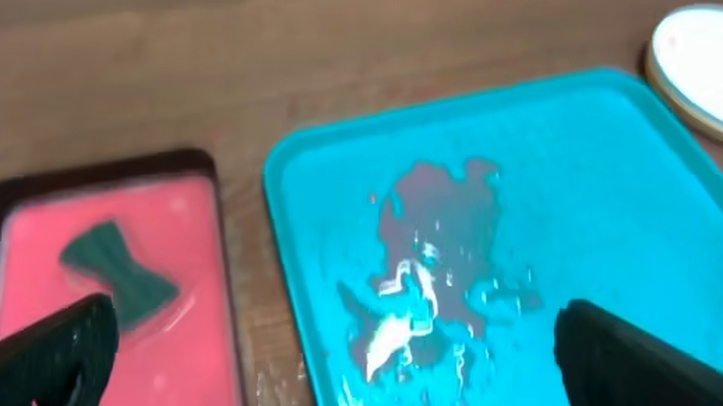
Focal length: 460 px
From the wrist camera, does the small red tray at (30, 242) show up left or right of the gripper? The small red tray at (30, 242) lies to the gripper's left.
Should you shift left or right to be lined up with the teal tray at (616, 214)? In the photo, the teal tray at (616, 214) is found to the right of the gripper.
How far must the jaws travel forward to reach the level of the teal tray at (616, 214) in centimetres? The fingertips would come level with the teal tray at (616, 214) after a forward move of 27.1 centimeters.
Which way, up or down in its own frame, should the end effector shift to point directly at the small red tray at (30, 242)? For pointing at the small red tray at (30, 242), the required vertical shift in the gripper's frame is down.
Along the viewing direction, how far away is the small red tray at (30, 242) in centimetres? The distance between the lens and the small red tray at (30, 242) is 36.0 centimeters.
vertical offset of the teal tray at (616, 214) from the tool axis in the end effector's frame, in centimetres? The up/down offset of the teal tray at (616, 214) from the tool axis, in gripper coordinates, is 15.0 centimeters down.
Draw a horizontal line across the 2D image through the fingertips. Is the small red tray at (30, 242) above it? Yes.
